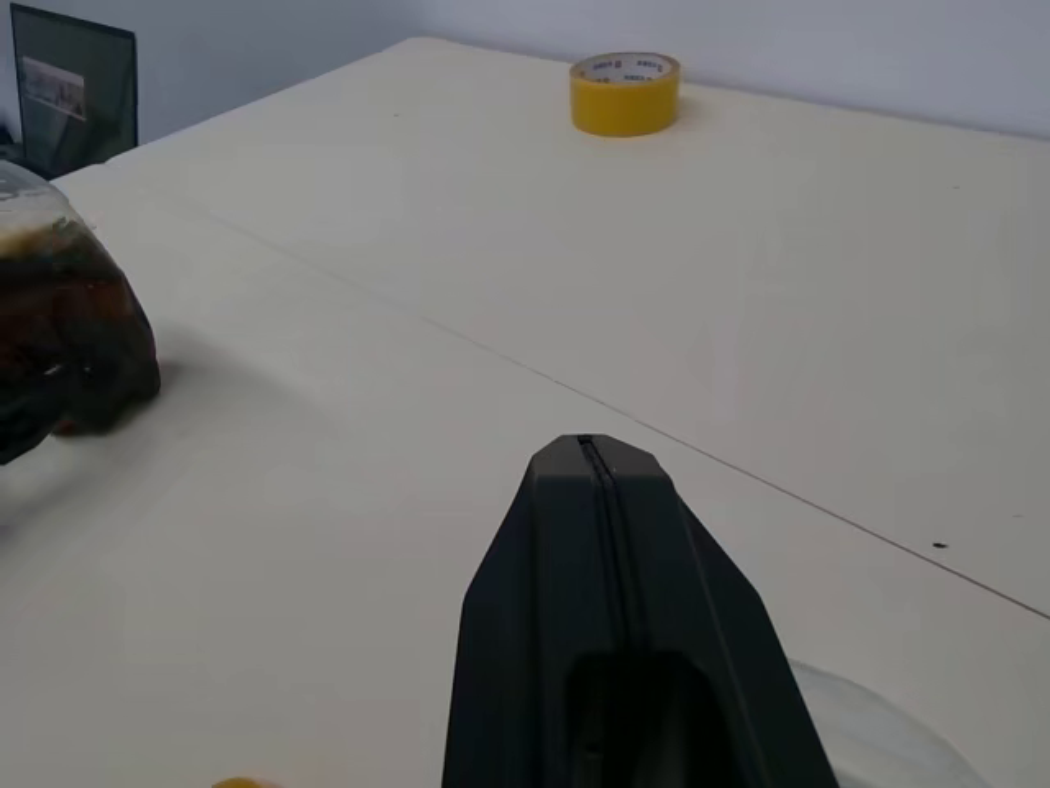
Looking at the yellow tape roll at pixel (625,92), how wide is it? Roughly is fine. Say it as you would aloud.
Eighty-three millimetres
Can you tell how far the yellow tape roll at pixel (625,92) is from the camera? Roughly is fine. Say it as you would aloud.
Four hundred seventy-nine millimetres
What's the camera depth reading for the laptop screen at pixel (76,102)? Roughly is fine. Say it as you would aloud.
Eight hundred thirty millimetres
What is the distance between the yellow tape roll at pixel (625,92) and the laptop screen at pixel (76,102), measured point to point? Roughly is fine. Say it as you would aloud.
Seven hundred sixty millimetres
